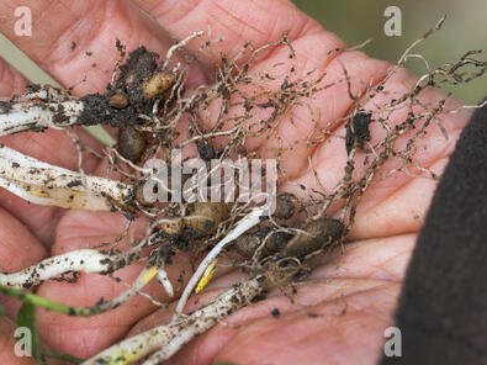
What's the camera depth reading for the brown tuber at (197, 220) in mm? No need to be exact. -> 183 mm
Which is further into the scene, the point at (340, 312) or the white stem at (38, 179)? -> the white stem at (38, 179)
how far away is the point at (403, 241) from the camera in this shot
Use mm. No need to be exact. -> 177 mm
Depth to the point at (291, 111), please. Use mm. No need to be exact. -> 194 mm
Guess how far the point at (24, 318) is from the lens. Use mm. No need to be exact. -> 165 mm
